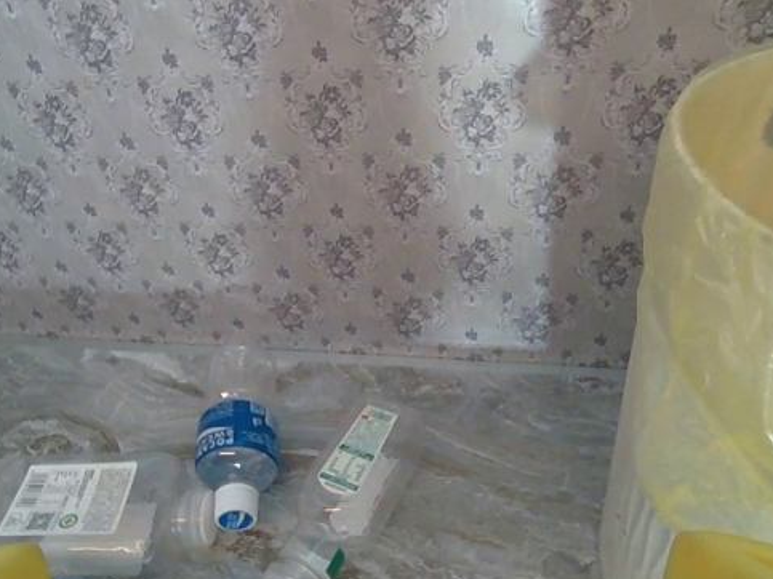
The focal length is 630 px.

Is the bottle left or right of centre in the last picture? left
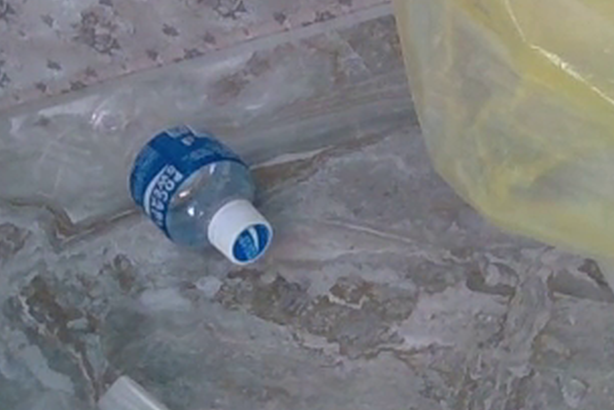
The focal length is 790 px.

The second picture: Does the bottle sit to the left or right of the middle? left
